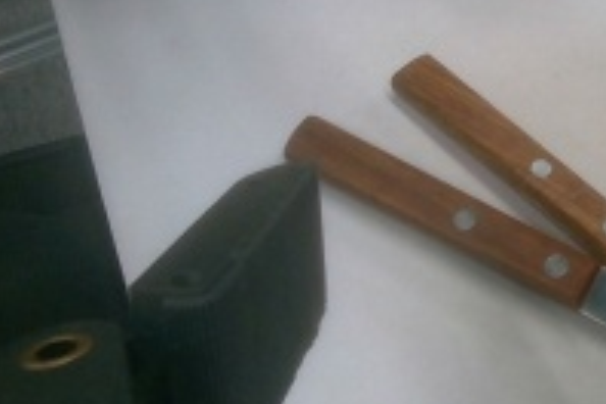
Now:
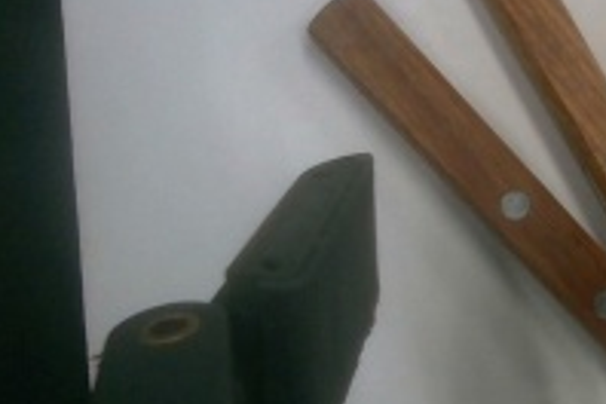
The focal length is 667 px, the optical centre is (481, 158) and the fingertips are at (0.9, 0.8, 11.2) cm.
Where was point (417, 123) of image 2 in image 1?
[378, 189]
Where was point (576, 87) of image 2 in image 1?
[489, 131]
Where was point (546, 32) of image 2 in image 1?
[456, 103]
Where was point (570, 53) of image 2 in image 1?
[478, 111]
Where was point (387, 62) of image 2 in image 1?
[345, 156]
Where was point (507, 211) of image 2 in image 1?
[459, 226]
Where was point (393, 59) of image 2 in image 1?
[349, 152]
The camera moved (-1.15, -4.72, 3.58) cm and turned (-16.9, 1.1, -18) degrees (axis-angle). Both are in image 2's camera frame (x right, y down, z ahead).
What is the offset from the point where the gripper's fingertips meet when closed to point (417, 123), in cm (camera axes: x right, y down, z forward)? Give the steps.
Same point in image 1: (378, 189)
Lens distortion: small
Corrected for the turn = (378, 189) rotated by (16.9, -1.1, 18) degrees = (388, -46)
Shift in y = -46 - 123 = -169 px
Pixels from centre = -46 - 158 = -204 px
Depth = (focal length * move down - pixels from centre * move ahead) / shift = (667 * (-4.72) - (-204) * 3.58) / (-169) = (-3148.24 - (-730.32)) / (-169) = -2417.92 / (-169) = 14.3 cm
Right of the camera = (x - centre x) * depth / focal length = (417 - 481) * 14.3 / 667 = -1.4 cm
Down from the camera = (y - centre y) * depth / focal length = (123 - 158) * 14.3 / 667 = -0.8 cm
From the fingertips = (right, down, depth) - fingertips = (-1.4, -0.8, 14.3) - (0.9, 0.8, 11.2) = (-2.3, -1.6, 3.1) cm
Between the fingers? no
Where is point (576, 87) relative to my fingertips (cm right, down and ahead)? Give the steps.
Same point in image 1: (489, 131)
Lens distortion: small
Corrected for the turn = (489, 131) rotated by (16.9, -1.1, 18) degrees = (517, -69)
Shift in y = -69 - 87 = -156 px
Pixels from centre = -69 - 158 = -227 px
Depth = (focal length * move down - pixels from centre * move ahead) / shift = (667 * (-4.72) - (-227) * 3.58) / (-156) = (-3148.24 - (-812.66)) / (-156) = -2335.58 / (-156) = 15.0 cm
Right of the camera = (x - centre x) * depth / focal length = (576 - 481) * 15.0 / 667 = 2.1 cm
Down from the camera = (y - centre y) * depth / focal length = (87 - 158) * 15.0 / 667 = -1.6 cm
From the fingertips = (right, down, depth) - fingertips = (2.1, -1.6, 15.0) - (0.9, 0.8, 11.2) = (1.2, -2.4, 3.8) cm
Between the fingers? no
